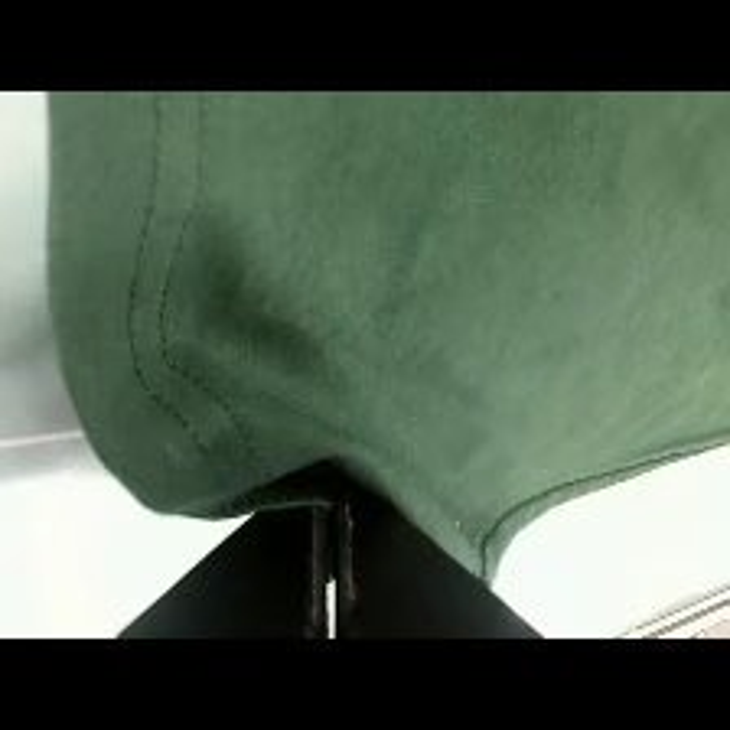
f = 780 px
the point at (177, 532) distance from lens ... 173 mm.
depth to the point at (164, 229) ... 117 mm.
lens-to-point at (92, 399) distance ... 134 mm.
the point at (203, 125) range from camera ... 109 mm.
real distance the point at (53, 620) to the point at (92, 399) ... 67 mm.
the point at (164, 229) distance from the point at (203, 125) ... 17 mm.
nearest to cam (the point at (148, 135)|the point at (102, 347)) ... The point at (148, 135).
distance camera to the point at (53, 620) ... 173 mm.
